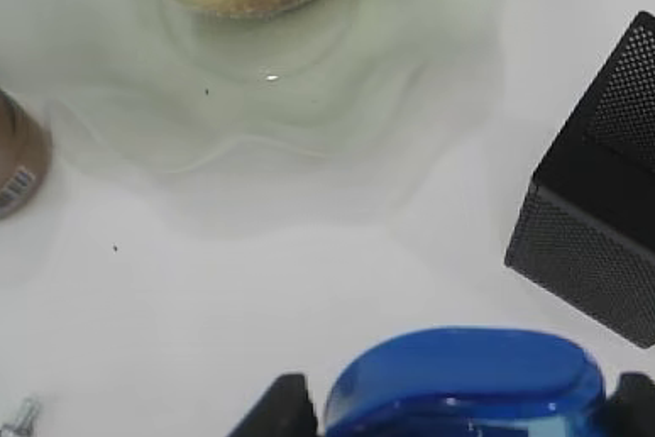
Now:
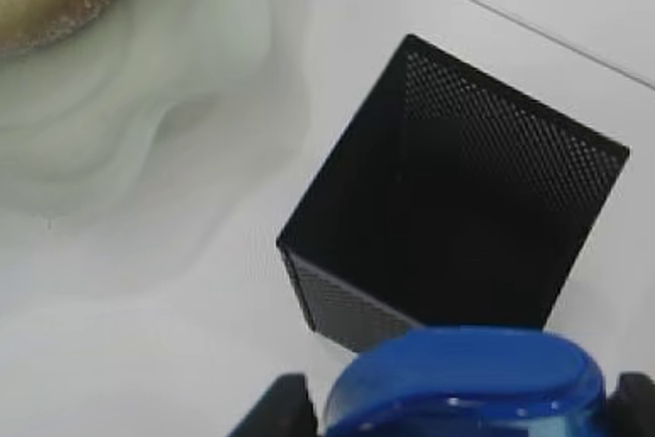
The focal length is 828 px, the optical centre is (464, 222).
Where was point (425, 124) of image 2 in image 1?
[631, 90]
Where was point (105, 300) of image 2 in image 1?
[336, 229]
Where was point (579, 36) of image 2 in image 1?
out of view
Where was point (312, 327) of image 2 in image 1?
[507, 263]
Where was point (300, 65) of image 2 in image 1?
[498, 36]
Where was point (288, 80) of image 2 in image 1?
[488, 49]
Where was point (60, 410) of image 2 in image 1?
[301, 317]
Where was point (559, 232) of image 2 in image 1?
out of view
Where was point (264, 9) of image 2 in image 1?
out of view
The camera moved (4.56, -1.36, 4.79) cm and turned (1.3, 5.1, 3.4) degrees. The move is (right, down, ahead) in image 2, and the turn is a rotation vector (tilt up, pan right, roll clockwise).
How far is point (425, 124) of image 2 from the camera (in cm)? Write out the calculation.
In image 1: (631, 90)
Lens distortion: small
Without the rotation = (631, 90) rotated by (-1.3, -5.1, -3.4) degrees = (548, 103)
Shift in x = 548 − 425 = 123 px
Pixels from centre = 548 − 464 = 84 px
Depth = (focal length × move right − pixels from centre × move ahead) / shift = (828 × 4.56 − 84 × 4.79) / 123 = (3775.68 − 402.36) / 123 = 3373.32 / 123 = 27.4 cm
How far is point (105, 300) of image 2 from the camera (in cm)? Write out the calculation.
In image 1: (336, 229)
Lens distortion: small
Without the rotation = (336, 229) rotated by (-1.3, -5.1, -3.4) degrees = (260, 258)
Shift in x = 260 − 105 = 155 px
Pixels from centre = 260 − 464 = -204 px
Depth = (focal length × move right − pixels from centre × move ahead) / shift = (828 × 4.56 − (-204) × 4.79) / 155 = (3775.68 − (-977.16)) / 155 = 4752.84 / 155 = 30.7 cm
